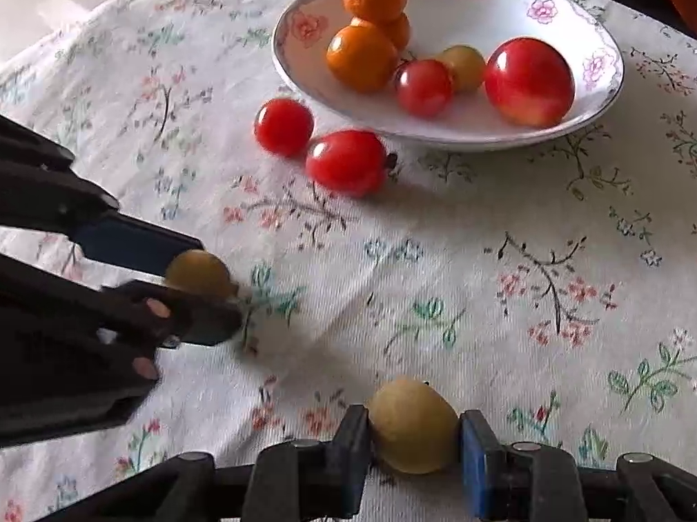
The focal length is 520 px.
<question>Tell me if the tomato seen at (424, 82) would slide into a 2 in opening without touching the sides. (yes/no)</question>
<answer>Yes</answer>
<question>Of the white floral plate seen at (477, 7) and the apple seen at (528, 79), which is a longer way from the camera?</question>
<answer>The white floral plate</answer>
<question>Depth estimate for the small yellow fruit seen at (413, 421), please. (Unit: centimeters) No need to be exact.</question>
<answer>Around 13 cm</answer>
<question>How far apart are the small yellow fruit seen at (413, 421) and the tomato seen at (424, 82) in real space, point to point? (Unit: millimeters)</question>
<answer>Around 156 mm</answer>
